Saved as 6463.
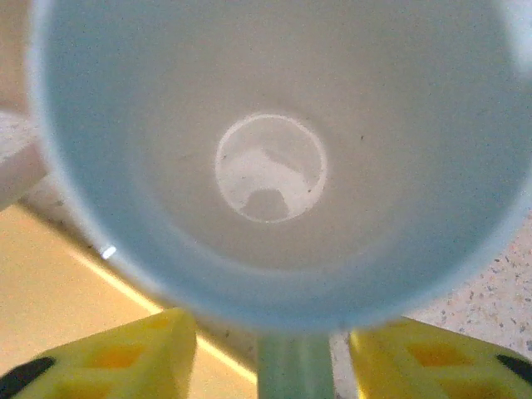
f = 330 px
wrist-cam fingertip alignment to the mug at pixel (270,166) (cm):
0.0 to the left; 2.4 up
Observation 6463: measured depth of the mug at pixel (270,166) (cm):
14.2
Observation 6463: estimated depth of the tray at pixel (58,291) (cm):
13.9
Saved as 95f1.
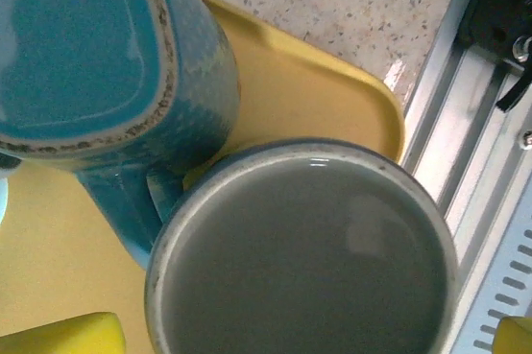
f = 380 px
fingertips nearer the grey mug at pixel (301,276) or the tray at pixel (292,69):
grey mug
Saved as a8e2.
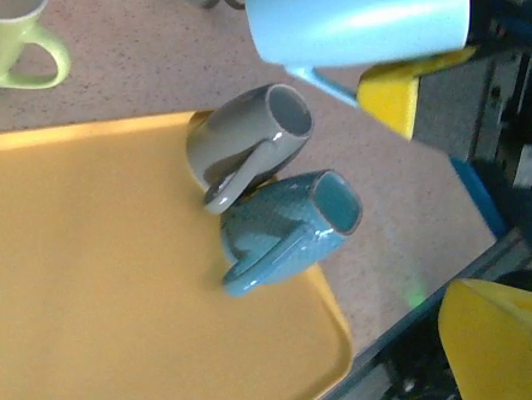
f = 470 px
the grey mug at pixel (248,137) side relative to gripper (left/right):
right
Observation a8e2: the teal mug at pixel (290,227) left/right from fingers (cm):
6.3 to the right
